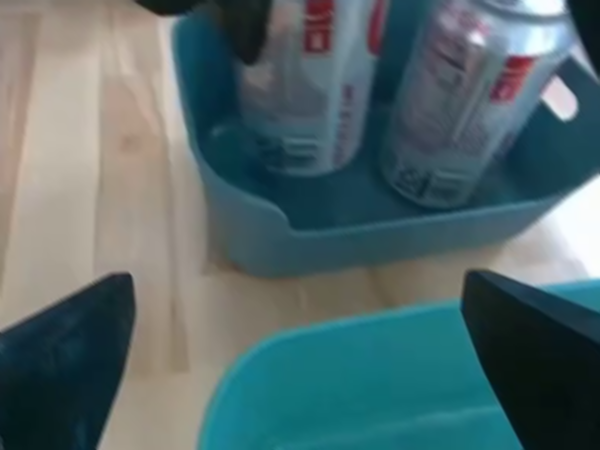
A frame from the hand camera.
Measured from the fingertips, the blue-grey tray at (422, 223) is 13 cm away.
